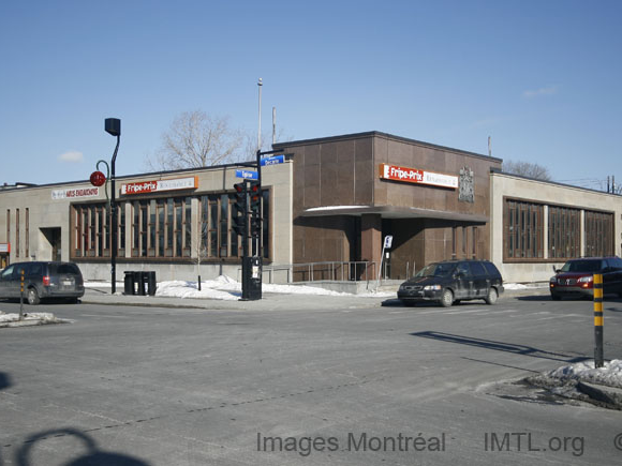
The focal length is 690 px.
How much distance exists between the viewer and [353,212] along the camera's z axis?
113ft

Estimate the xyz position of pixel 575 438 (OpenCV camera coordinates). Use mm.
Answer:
(2606, 2029, 6793)

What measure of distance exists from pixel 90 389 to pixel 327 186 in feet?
91.0

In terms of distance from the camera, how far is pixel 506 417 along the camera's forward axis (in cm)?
770

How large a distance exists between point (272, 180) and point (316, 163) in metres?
3.23

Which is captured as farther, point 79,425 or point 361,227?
point 361,227

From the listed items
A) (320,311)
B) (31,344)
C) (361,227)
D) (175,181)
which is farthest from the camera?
(175,181)

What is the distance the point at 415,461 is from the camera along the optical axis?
5.98 metres

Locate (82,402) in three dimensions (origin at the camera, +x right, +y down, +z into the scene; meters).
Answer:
(-2.72, 2.02, 8.21)

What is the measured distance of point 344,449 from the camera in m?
6.34

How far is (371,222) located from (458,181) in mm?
7771

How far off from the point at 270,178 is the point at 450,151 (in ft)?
34.3

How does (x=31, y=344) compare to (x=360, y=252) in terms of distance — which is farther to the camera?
(x=360, y=252)

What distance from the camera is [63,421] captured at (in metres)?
7.23

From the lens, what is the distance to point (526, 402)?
8512mm

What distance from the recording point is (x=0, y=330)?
16.7m

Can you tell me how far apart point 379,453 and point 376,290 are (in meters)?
27.5

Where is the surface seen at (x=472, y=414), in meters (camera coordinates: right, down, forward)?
(1.83, 2.05, 7.81)

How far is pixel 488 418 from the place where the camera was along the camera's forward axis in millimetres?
7622

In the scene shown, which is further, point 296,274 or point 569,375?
point 296,274

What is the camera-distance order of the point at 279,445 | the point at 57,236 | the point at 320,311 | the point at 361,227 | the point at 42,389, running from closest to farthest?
1. the point at 279,445
2. the point at 42,389
3. the point at 320,311
4. the point at 361,227
5. the point at 57,236

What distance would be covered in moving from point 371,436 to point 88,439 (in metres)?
2.71

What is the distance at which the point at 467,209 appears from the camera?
4077 centimetres
